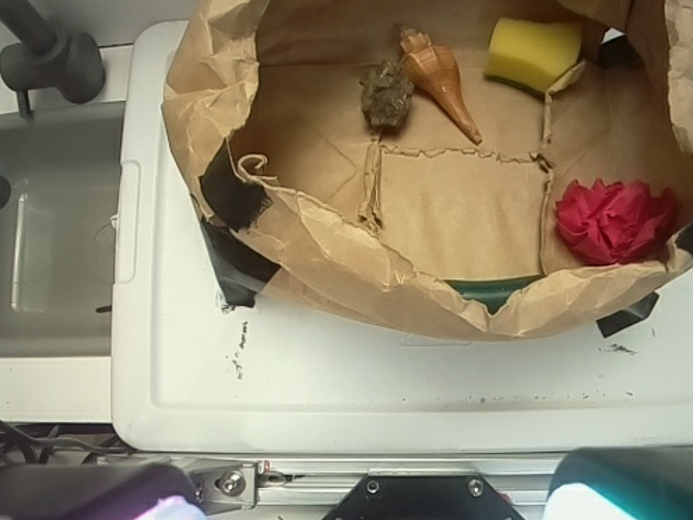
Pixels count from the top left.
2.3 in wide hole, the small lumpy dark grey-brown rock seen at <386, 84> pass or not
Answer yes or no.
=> yes
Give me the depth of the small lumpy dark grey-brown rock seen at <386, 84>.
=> 26.8 cm
